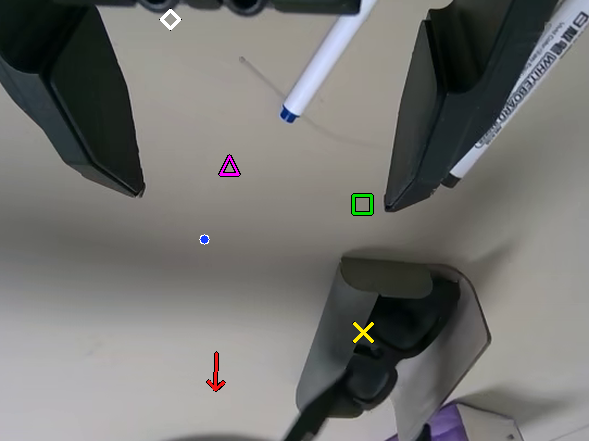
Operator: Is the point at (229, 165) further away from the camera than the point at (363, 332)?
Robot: no
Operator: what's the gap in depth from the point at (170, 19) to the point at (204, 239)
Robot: 8.1 centimetres
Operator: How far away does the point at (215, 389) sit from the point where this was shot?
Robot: 36.8 centimetres
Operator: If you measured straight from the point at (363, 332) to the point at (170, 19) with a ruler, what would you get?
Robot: 22.4 centimetres
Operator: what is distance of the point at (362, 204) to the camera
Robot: 24.8 centimetres
